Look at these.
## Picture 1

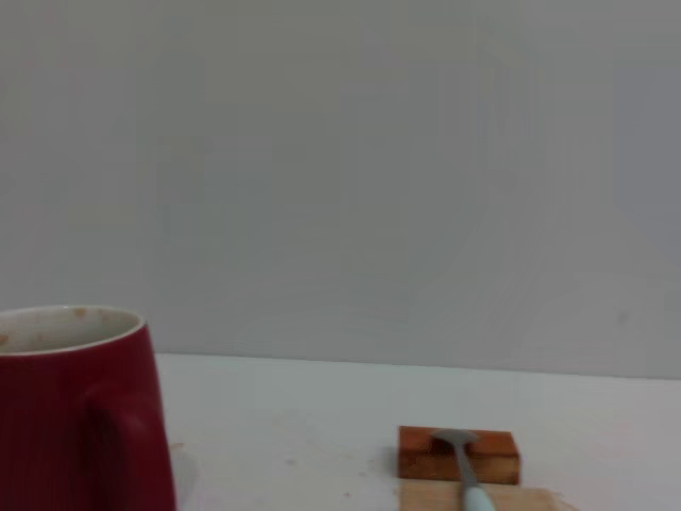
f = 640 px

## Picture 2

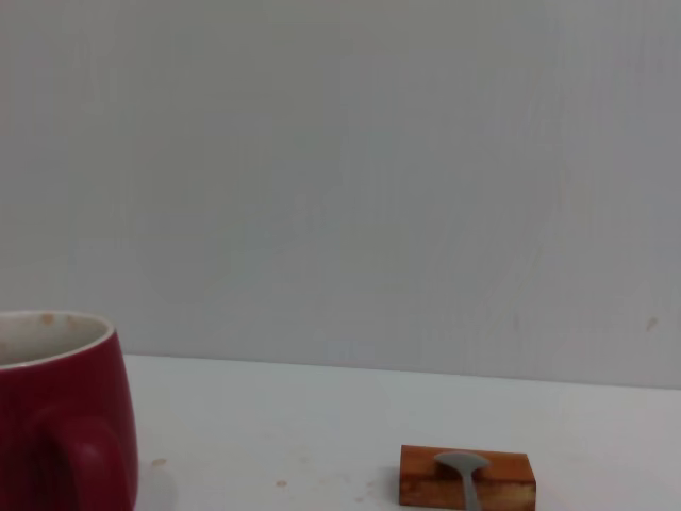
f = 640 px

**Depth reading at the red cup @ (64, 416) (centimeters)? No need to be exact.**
22 cm

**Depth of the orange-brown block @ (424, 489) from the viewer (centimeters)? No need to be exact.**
29 cm

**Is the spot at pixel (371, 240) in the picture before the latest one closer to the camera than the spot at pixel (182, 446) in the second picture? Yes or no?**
No

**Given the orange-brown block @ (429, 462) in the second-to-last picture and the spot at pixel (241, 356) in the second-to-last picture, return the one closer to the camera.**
The orange-brown block @ (429, 462) in the second-to-last picture

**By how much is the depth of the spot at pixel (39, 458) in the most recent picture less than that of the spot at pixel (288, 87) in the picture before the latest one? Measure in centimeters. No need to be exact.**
25 cm

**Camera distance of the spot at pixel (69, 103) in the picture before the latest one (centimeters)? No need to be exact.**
48 cm

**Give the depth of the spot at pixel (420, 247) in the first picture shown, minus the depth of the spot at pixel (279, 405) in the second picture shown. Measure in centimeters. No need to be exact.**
8 cm

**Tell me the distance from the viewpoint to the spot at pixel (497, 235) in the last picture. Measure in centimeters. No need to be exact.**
44 cm

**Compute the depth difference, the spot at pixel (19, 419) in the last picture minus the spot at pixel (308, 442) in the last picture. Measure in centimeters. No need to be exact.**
-14 cm

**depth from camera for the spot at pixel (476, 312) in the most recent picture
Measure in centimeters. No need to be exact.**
45 cm

